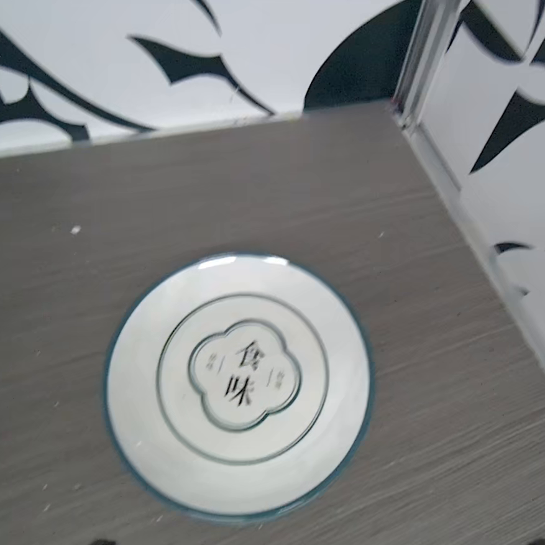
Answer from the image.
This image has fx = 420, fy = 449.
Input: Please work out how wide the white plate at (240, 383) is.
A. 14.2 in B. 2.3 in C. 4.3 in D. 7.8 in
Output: D.
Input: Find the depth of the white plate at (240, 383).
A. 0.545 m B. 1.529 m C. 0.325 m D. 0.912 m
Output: C.
